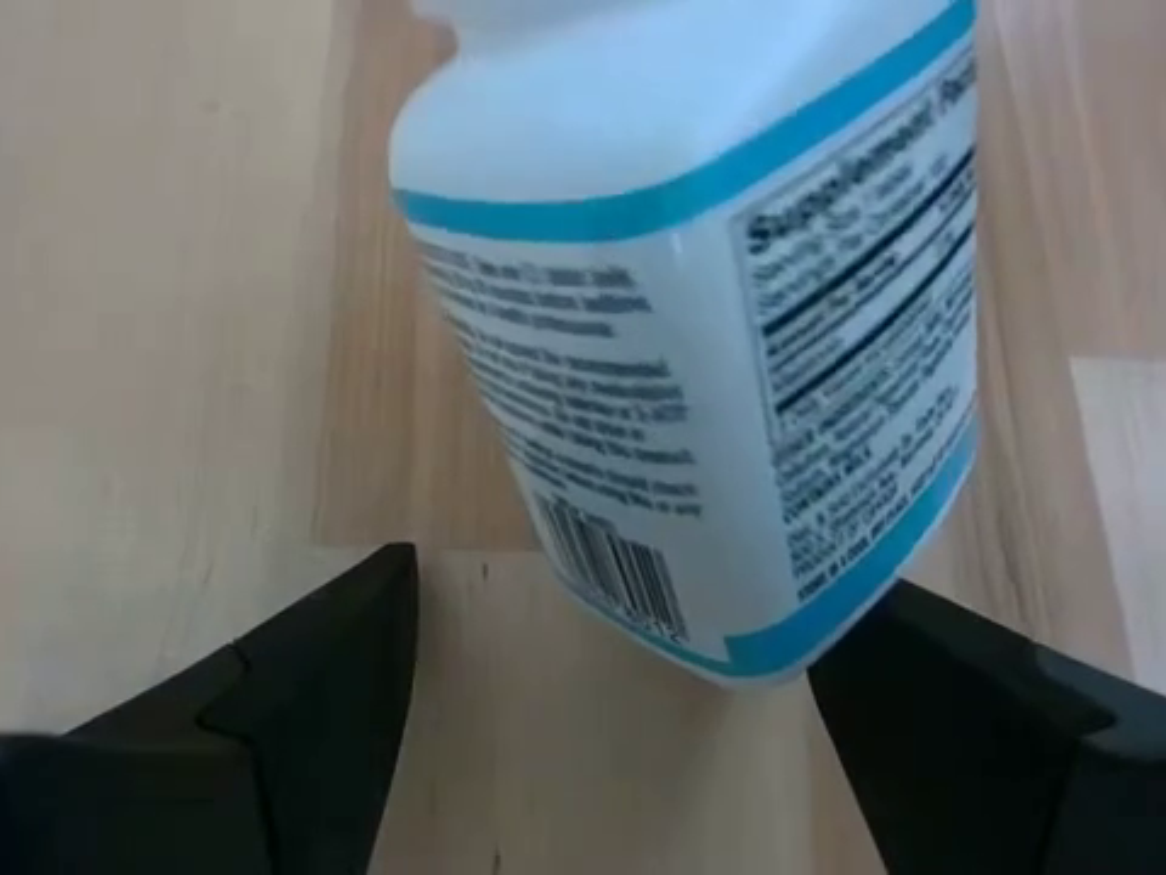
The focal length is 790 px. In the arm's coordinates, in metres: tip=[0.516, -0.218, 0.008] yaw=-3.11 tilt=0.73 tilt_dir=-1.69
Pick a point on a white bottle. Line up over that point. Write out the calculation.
White bottle: pixel (683, 168)
Where the gripper would land: (603, 584)
Gap right in the image ≈ -0.009 m (as if seen from straight overhead; perspective puts the point's pixel right of the landing spot)
Gap up in the image ≈ 0.013 m
Image right, in the arm's axes = (cos(yaw), sin(yaw)) = (cos(-3.11), sin(-3.11)) = (-1.000, -0.032)
Image up, in the arm's axes = (-sin(yaw), cos(yaw)) = (0.032, -1.000)
Move = gap right × image right + gap up × image up = -0.009 × (-1.000, -0.032) + 0.013 × (0.032, -1.000) = (0.009, -0.013) m
Target = tip + move = (0.516, -0.218) + (0.009, -0.013) = (0.525, -0.231) m
Distance to move = √(0.009² + (-0.013)²) = 0.016 m
Already lined up (within 0.02 m)? 0.016 < 0.02, so yes
